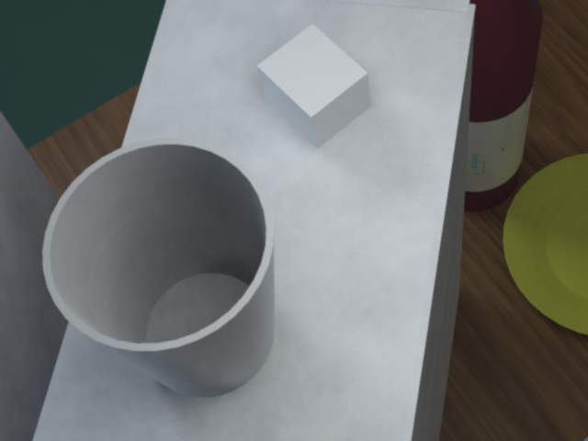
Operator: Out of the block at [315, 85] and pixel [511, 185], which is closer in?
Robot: the block at [315, 85]
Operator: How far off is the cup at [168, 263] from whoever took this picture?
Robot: 0.492 m
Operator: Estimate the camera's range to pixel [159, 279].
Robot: 0.496 m
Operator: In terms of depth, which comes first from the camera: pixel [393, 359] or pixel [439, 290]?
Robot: pixel [393, 359]
